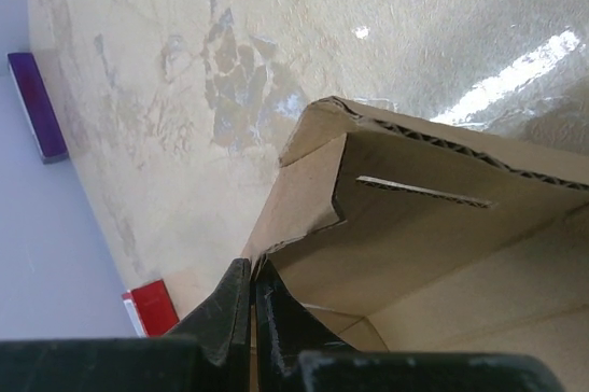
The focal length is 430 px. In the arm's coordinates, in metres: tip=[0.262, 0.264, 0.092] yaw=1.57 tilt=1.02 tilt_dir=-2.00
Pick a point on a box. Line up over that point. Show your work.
Box: pixel (420, 234)
Going straight down, the gripper lands at: (402, 210)
Error right in the image: about 0.030 m
Error up in the image: about 0.013 m (as if seen from straight overhead; perspective puts the point's pixel below the landing spot)
Image right, in the arm's axes = (cos(yaw), sin(yaw)) = (cos(1.57), sin(1.57)) = (0.001, 1.000)
Image up, in the arm's axes = (-sin(yaw), cos(yaw)) = (-1.000, 0.001)
Move = error right * image right + error up * image up = 0.030 * (0.001, 1.000) + 0.013 * (-1.000, 0.001) = (-0.013, 0.030) m
Target = tip + move = (0.262, 0.264) + (-0.013, 0.030) = (0.249, 0.294) m
Length of the move = sqrt((-0.013)^2 + 0.030^2) = 0.033 m
Lined up already (within 0.02 m)? 0.033 >= 0.02, so no
